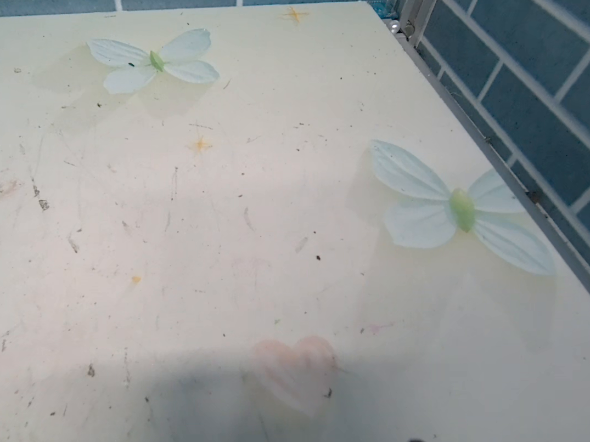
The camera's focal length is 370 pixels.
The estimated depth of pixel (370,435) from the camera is 15.2 cm.
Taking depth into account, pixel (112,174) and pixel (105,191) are 1.4 cm apart.
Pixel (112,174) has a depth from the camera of 21.0 cm.
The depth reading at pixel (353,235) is 21.6 cm.
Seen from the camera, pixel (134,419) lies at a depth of 13.3 cm.
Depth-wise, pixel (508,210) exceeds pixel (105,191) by 4.7 cm.
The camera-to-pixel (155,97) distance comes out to 26.4 cm.
